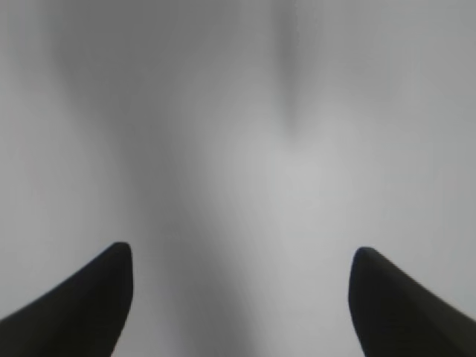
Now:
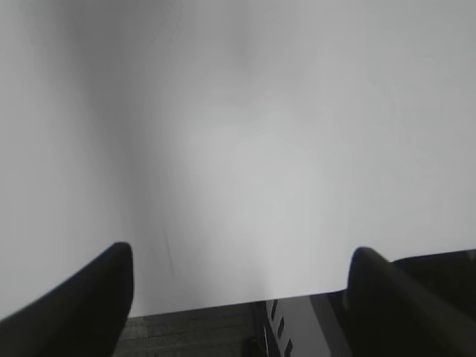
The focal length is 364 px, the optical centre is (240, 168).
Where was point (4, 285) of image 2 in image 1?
out of view
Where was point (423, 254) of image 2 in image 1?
out of view
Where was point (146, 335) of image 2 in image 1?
out of view
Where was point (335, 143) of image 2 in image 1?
out of view
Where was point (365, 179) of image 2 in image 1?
out of view
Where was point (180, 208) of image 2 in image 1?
out of view
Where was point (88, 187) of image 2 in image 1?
out of view
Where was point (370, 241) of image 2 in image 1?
out of view
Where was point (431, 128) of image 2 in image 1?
out of view
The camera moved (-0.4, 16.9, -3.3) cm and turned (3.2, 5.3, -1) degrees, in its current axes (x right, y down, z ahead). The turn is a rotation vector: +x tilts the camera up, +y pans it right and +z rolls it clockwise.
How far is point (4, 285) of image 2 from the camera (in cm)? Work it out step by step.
Match in image 1: out of view, so can't triangulate
Depth by eye ≈ 33.1 cm
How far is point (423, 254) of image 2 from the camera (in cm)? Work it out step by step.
Match in image 1: out of view, so can't triangulate
Depth by eye ≈ 28.9 cm
